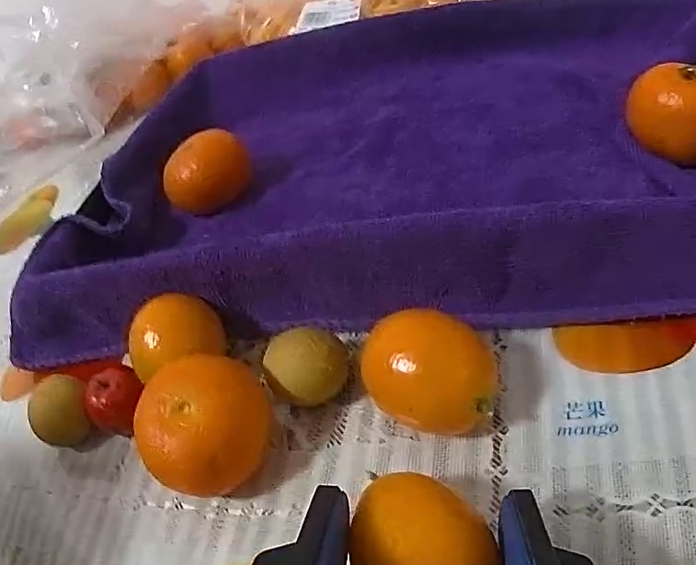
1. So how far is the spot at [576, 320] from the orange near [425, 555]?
About 9.2 cm.
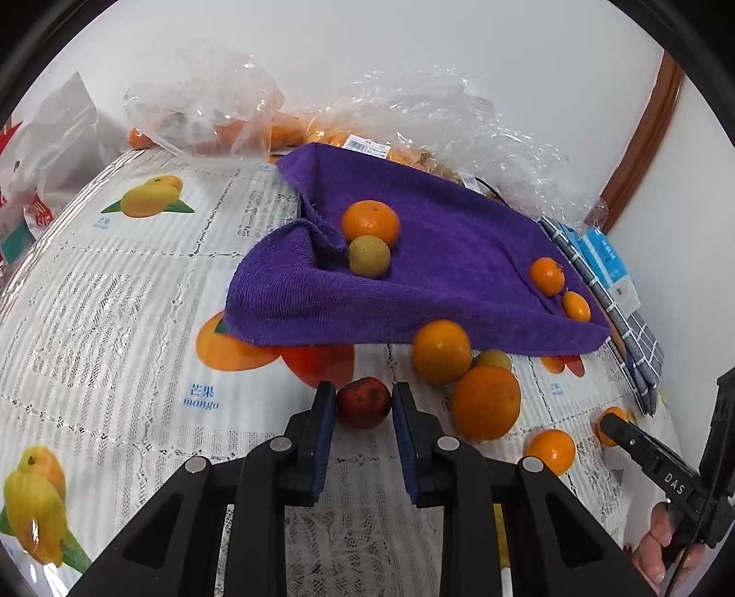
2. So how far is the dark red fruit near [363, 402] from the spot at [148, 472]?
About 9.7 cm.
